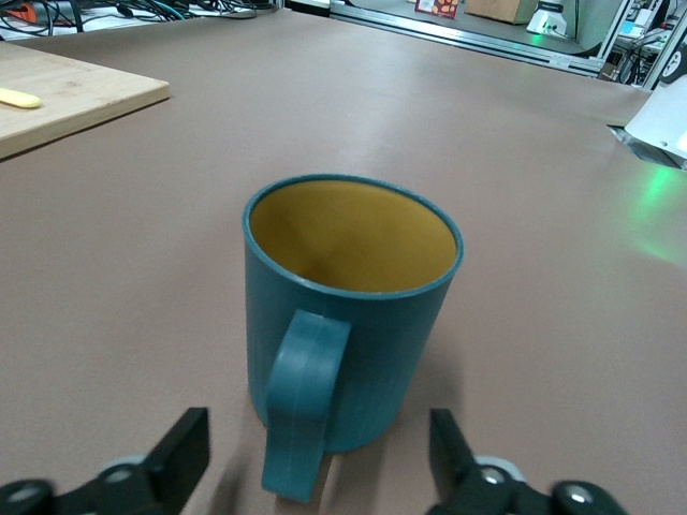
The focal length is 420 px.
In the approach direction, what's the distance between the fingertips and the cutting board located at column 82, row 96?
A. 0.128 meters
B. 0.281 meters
B
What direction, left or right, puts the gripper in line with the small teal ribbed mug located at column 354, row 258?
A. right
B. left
A
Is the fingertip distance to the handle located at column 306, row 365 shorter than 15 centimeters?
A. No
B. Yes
B
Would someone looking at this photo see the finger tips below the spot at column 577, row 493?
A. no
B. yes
A
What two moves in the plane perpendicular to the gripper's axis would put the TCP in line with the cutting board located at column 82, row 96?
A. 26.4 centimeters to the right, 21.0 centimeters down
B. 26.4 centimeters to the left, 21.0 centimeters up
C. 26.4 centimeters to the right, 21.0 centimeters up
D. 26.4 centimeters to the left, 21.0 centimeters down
B
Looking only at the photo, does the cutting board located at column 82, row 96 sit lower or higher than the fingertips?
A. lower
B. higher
B
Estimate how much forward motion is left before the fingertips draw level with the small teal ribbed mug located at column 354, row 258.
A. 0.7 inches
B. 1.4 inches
B
